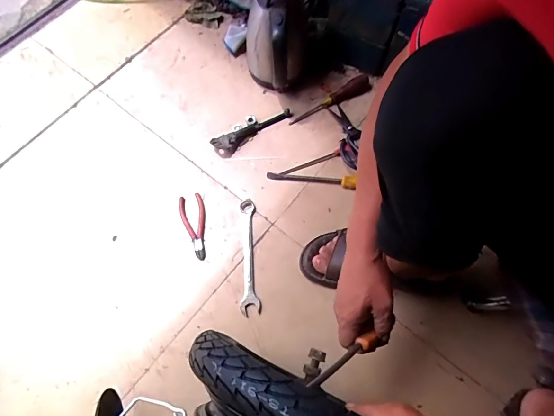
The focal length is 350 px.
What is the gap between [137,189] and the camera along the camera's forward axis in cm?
78.6

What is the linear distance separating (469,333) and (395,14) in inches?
27.50

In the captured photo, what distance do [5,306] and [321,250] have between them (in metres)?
0.659

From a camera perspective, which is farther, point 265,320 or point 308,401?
point 265,320

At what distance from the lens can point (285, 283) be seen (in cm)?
72.9

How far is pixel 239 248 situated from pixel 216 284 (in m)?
0.085

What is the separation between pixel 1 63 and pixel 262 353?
3.271 feet

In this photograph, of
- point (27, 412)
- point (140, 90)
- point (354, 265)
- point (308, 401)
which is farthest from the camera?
point (140, 90)

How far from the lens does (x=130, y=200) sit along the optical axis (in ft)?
2.546

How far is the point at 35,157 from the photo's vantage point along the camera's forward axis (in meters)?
0.826

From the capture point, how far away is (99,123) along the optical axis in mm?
881

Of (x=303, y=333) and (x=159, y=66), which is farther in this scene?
(x=159, y=66)

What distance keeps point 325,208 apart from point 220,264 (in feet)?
0.837

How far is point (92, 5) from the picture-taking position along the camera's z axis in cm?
102.7

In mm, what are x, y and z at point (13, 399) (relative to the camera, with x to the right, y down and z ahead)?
(-489, 355, 654)

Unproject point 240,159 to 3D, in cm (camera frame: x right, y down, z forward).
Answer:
(-8.6, -11.2, 82.5)

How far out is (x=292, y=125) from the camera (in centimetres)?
86.5

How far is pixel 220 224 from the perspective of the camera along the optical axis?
76.2cm

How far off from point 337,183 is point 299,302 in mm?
273

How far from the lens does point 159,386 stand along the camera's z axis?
2.116ft

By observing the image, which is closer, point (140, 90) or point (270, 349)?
point (270, 349)

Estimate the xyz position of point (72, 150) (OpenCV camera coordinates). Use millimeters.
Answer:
(-482, -135, 831)

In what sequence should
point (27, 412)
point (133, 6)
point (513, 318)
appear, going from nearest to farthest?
point (27, 412), point (513, 318), point (133, 6)
